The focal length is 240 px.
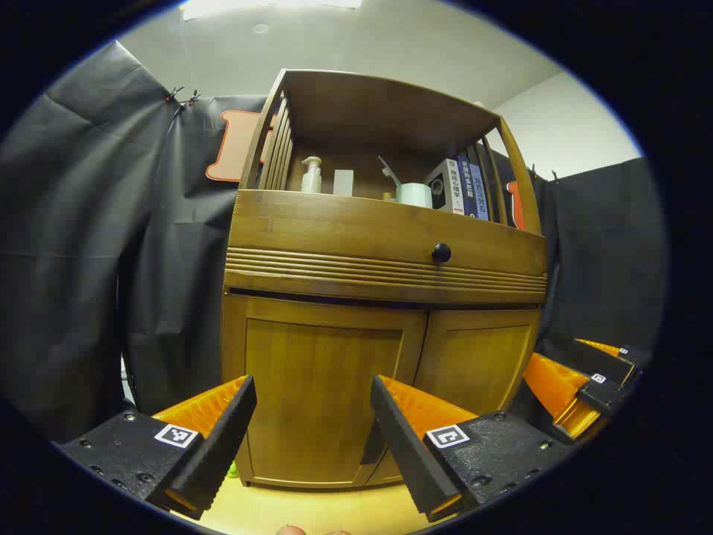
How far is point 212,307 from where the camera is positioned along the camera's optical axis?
0.565 m

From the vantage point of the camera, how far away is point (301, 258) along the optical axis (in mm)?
276

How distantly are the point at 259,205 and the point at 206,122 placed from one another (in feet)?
2.330

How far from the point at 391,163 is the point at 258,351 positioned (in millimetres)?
684

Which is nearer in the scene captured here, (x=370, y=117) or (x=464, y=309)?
(x=464, y=309)

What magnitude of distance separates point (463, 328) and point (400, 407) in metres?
0.263

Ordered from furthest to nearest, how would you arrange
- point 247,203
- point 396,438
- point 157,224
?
point 157,224 > point 247,203 > point 396,438

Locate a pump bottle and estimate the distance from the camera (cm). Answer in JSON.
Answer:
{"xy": [310, 175], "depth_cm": 51.2}

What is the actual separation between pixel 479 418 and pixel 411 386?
26.7 cm

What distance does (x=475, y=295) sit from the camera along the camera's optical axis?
0.323 metres

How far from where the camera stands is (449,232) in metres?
0.322

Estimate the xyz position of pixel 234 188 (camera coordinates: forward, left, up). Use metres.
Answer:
(0.604, 0.354, 0.273)

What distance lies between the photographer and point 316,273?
27.8cm

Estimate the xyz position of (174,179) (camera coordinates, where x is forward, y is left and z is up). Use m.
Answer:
(0.525, 0.545, 0.319)

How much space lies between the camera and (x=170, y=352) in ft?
1.606

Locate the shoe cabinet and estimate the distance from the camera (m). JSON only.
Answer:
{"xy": [382, 297], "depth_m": 0.293}

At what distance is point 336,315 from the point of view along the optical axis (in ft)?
0.936

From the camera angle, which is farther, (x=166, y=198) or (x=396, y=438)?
(x=166, y=198)

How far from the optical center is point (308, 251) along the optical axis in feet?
0.912
